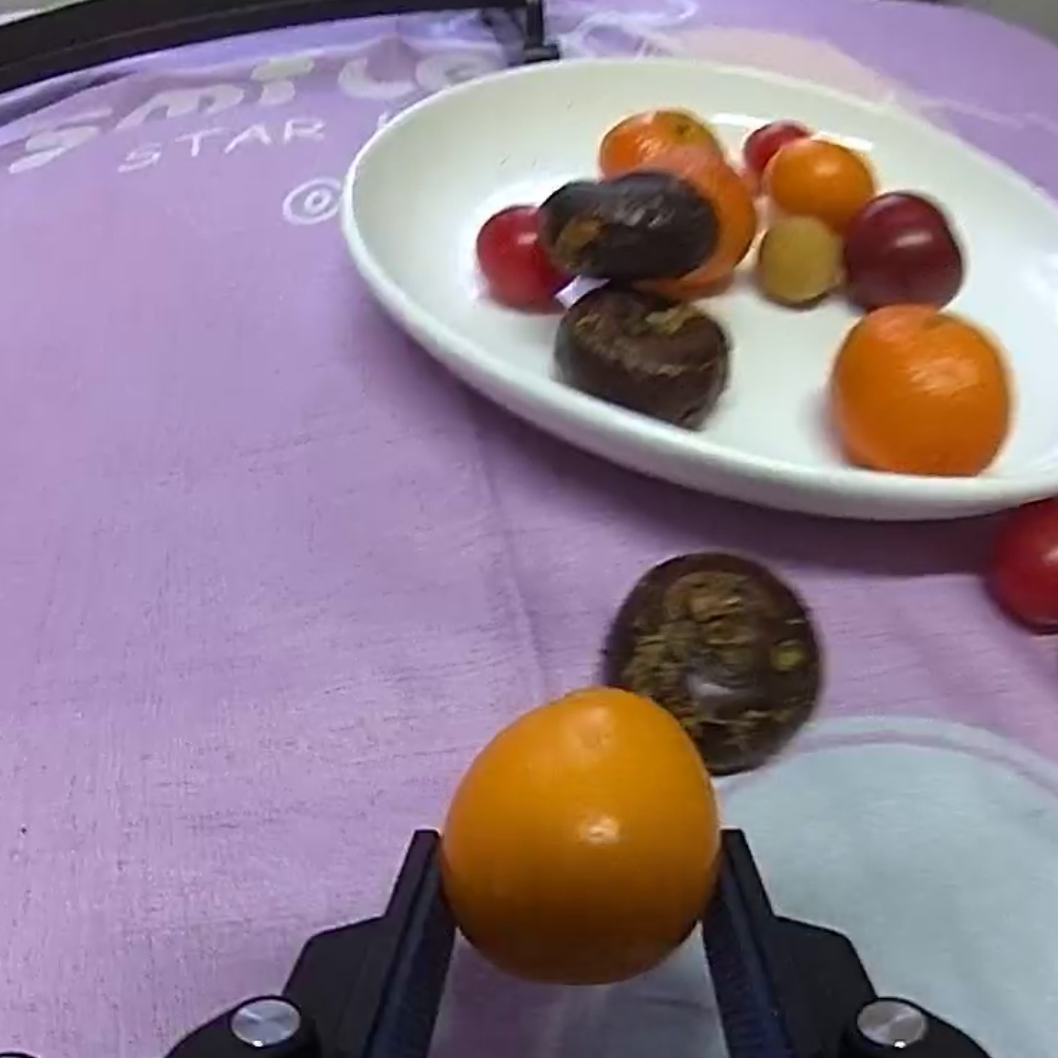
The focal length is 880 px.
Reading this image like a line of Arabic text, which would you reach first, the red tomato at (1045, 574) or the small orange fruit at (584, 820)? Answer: The red tomato.
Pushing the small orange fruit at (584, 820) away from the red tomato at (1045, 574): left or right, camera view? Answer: Left.
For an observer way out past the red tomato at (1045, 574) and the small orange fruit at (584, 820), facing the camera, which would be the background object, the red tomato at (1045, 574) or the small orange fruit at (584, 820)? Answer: The small orange fruit.
